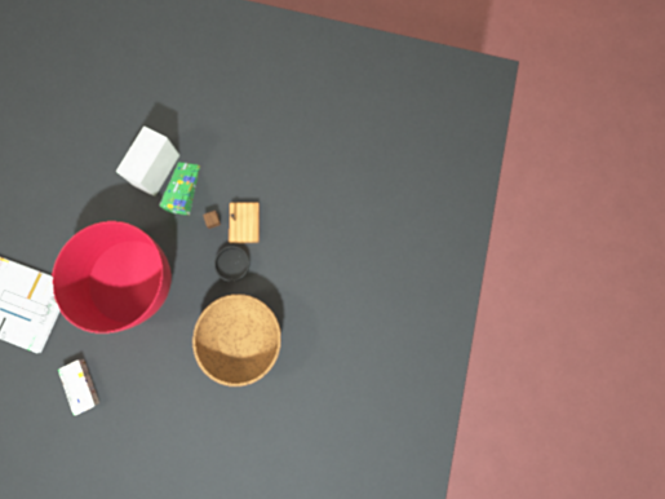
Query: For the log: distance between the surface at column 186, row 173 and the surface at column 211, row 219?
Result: 10.0 centimetres
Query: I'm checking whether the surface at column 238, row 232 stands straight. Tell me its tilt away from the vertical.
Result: 90 degrees
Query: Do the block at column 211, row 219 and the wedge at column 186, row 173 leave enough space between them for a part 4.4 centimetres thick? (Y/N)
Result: N
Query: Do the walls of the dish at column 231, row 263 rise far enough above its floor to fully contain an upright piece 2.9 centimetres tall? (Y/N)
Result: N
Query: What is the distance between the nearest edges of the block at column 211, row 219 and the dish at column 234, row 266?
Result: 4.6 centimetres
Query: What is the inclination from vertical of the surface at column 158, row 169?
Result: 0 degrees
